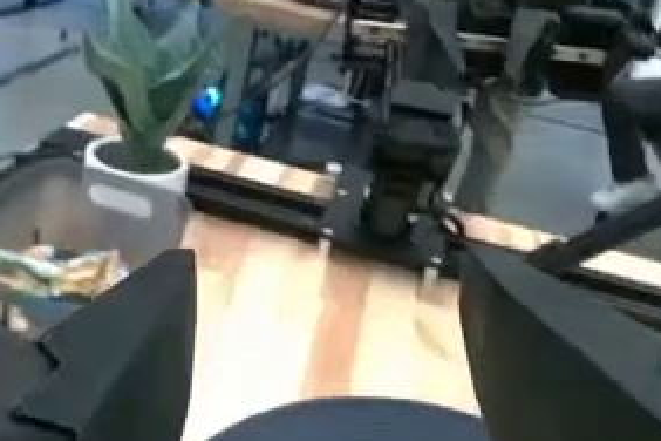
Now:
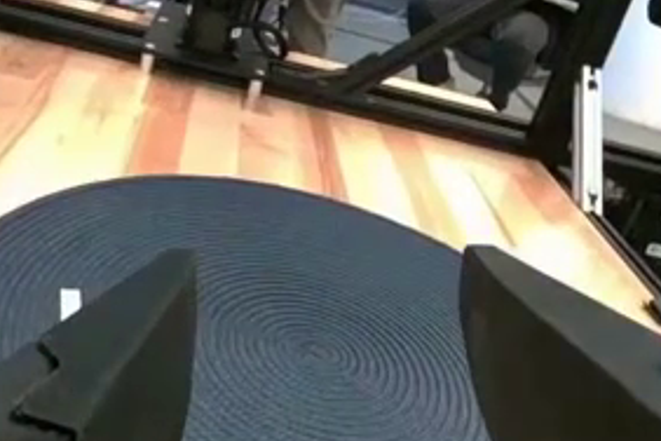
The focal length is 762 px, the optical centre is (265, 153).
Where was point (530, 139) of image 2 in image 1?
out of view
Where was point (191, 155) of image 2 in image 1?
[364, 366]
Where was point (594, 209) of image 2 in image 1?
out of view
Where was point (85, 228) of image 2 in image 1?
out of view
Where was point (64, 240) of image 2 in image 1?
out of view
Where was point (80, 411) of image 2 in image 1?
on the gripper
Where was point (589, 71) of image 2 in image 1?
out of view
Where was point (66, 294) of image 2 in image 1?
out of view
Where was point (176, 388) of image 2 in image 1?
on the gripper
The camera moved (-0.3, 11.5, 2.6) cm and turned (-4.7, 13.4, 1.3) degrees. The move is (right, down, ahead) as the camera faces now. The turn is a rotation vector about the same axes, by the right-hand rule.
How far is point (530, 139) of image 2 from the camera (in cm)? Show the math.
Match in image 1: out of view, so can't triangulate
Estimated depth: about 78.7 cm
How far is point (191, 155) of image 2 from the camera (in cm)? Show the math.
Match in image 1: (364, 366)
Lens distortion: small
Without the rotation = (364, 366) rotated by (4.7, -13.4, -1.3) degrees = (189, 299)
Disparity in y = 299 - 155 = 144 px
Pixels from centre = 299 - 153 = 146 px
Depth = (focal length * move down - pixels from centre * move ahead) / disparity = (762 * 11.5 - 146 * 2.6) / 144 = (8763 - 379.6) / 144 = 8383.4 / 144 = 58.2 cm
